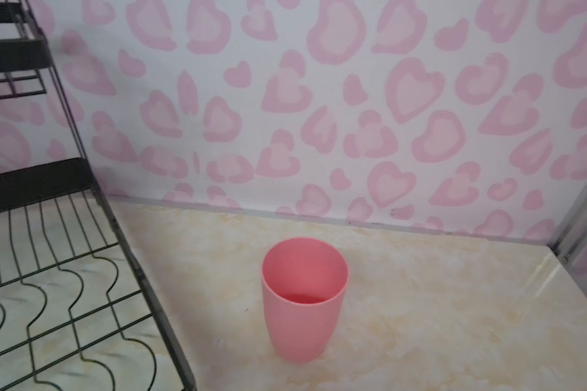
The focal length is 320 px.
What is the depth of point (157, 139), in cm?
48.2
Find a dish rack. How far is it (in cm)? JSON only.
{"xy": [13, 345], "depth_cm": 29.4}
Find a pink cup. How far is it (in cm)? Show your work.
Position in the image: (305, 268)
Edge pixels: (282, 357), (314, 239)
Size in the image = √((314 − 282)² + (357 − 239)²) = 122 px
Actual size ≈ 11.5 cm
Distance from the camera = focal length × actual size ÷ size in the image = 320 × 11.5 ÷ 122 = 30.2 cm
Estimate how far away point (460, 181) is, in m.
0.480
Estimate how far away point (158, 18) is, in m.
0.391
